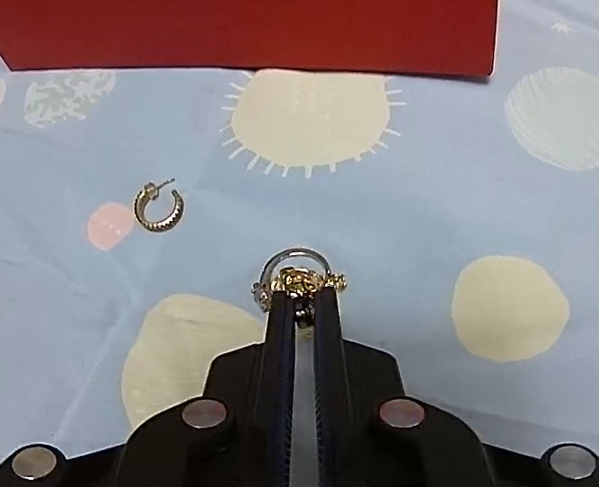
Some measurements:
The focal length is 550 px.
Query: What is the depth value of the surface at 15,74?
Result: Somewhere near 9.9 inches.
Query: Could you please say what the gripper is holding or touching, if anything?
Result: The gripper appears to be holding or touching a small cluster of gold- and silver-coloured jewellery.
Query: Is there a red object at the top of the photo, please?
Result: Yes, there is a red object at the top of the photo.
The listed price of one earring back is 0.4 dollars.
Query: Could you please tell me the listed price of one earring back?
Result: The listed price of one earring back is 0.4 dollars.
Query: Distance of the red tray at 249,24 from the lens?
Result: The red tray at 249,24 sits about 7.7 inches away.
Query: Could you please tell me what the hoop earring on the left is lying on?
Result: On the light blue patterned fabric
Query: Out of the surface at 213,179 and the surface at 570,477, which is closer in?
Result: The surface at 570,477 is nearer.
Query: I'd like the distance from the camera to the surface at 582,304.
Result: 5.8 inches, roughly.
